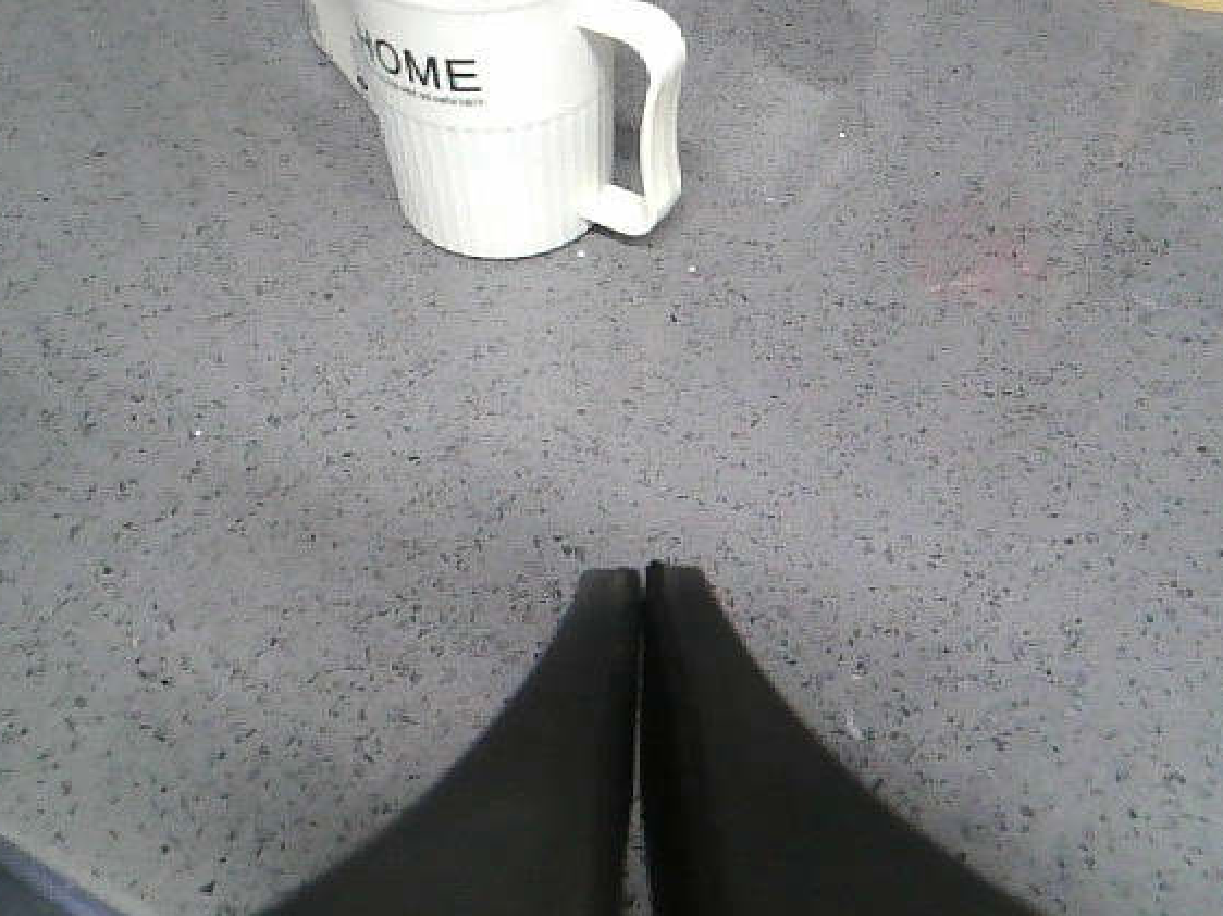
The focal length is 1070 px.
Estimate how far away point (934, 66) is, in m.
0.442
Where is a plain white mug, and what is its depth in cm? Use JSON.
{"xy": [488, 11], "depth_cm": 29.2}
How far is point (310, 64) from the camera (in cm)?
44.0
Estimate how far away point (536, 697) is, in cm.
8.5
